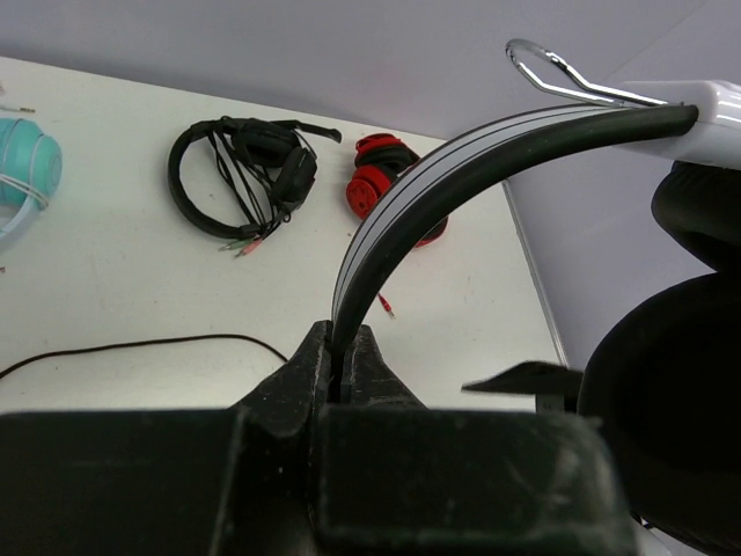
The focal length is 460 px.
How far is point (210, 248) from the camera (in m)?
0.578
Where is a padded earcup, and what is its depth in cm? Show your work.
Location: (662, 377)
Edge pixels: (659, 293), (659, 527)
Size in the image = 527 - 293 = 234 px
Actual size ≈ 7.8 cm
Distance from the camera = focal length · actual size / size in the image = 460 · 7.8 / 234 = 15.3 cm
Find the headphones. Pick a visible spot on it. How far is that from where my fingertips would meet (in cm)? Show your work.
Where the fingertips would meet: at (345, 333), depth ≈ 14.9 cm
Headphones: at (29, 153), depth ≈ 44.5 cm
Forward = object depth - fingertip depth = 44.5 - 14.9 = 29.6 cm
Right of the fingertips ≈ -32.4 cm
Down from the fingertips ≈ -14.4 cm
Straight-line distance = √(forward² + right² + down²) = √(29.6² + (-32.4)² + (-14.4)²) = 46.2 cm
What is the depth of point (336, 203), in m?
0.703
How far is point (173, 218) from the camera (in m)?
0.568
